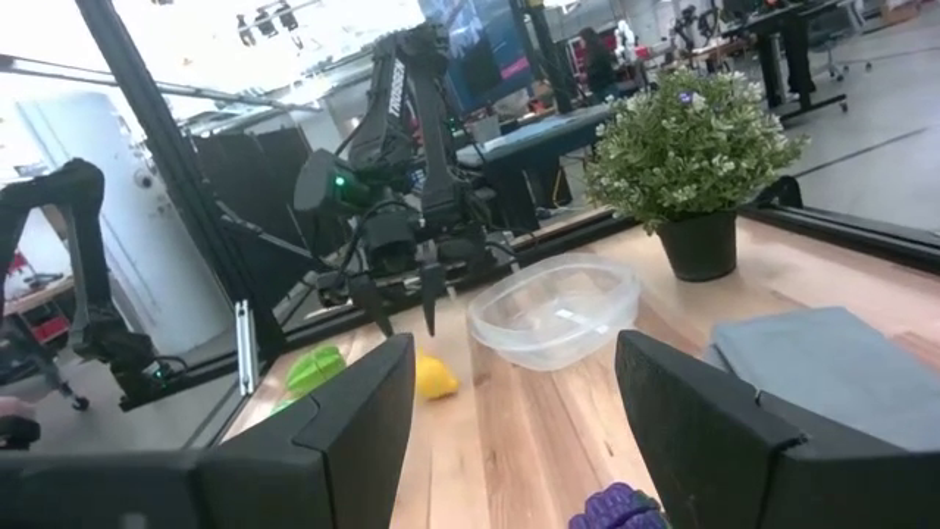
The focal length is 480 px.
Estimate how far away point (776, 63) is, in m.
3.805
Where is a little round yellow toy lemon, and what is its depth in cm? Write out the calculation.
Pixel: (435, 381)
Opposite edges: (436, 359), (436, 397)
Size in the image = 397 − 359 = 38 px
True size ≈ 3.8 cm
Depth = focal length × true size / size in the image = 480 × 3.8 / 38 = 48.0 cm
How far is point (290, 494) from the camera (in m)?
0.049
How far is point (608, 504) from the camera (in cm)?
24.2
